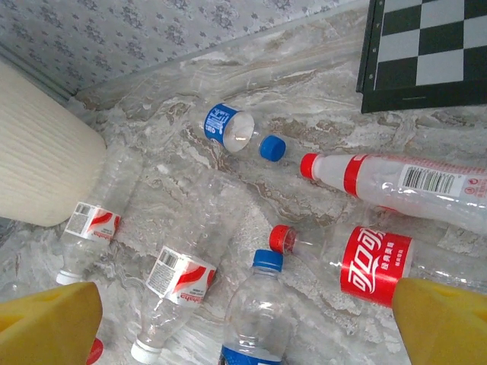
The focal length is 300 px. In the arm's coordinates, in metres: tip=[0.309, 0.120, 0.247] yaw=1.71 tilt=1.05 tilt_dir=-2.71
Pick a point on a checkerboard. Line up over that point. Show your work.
Checkerboard: at (434, 46)
Spot straight below the gripper: (364, 334)
Offset right in the picture: about 0.137 m
Offset up in the picture: about 0.266 m
Picture right, in the arm's axes = (cos(yaw), sin(yaw)) = (cos(1.71), sin(1.71)) = (-0.139, 0.990)
Picture up, in the arm's axes = (-sin(yaw), cos(yaw)) = (-0.990, -0.139)
Move = offset right * picture right + offset up * picture up = 0.137 * (-0.139, 0.990) + 0.266 * (-0.990, -0.139) = (-0.282, 0.099) m
Target = tip + move = (0.309, 0.120) + (-0.282, 0.099) = (0.027, 0.219) m
Distance to move = sqrt((-0.282)^2 + 0.099^2) = 0.299 m
Lined up before the move (within 0.02 m)? 0.299 >= 0.02, so no
